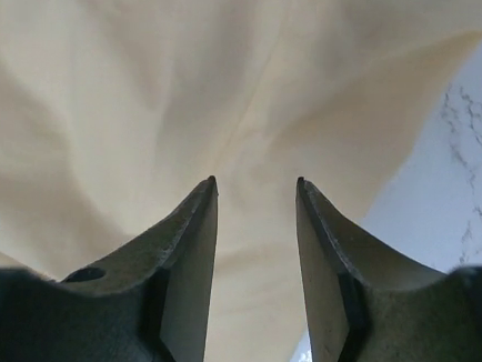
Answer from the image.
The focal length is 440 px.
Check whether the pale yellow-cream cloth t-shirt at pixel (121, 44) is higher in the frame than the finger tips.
yes
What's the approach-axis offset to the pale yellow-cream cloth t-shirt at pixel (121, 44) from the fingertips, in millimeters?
76
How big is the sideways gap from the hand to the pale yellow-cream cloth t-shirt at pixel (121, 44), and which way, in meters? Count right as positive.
-0.061
